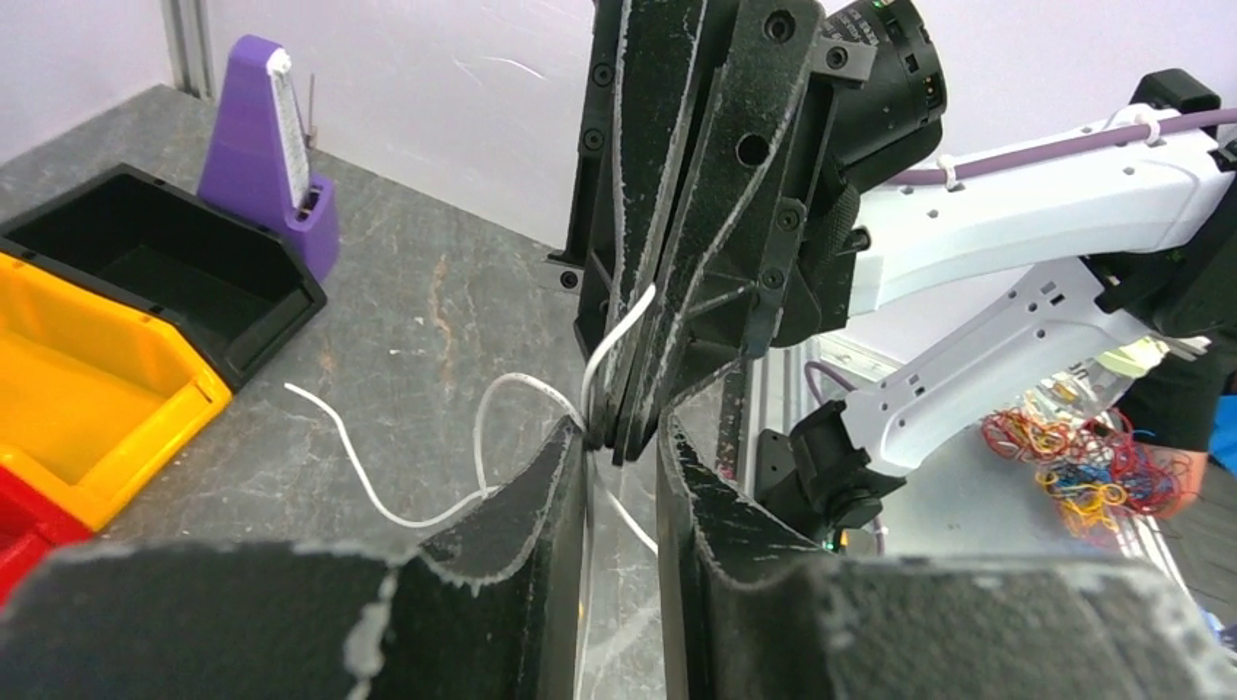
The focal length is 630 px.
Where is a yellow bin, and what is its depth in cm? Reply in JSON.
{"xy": [114, 393], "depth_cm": 45.7}
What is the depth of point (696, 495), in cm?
9.4
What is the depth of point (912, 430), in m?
0.458
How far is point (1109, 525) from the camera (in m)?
0.778
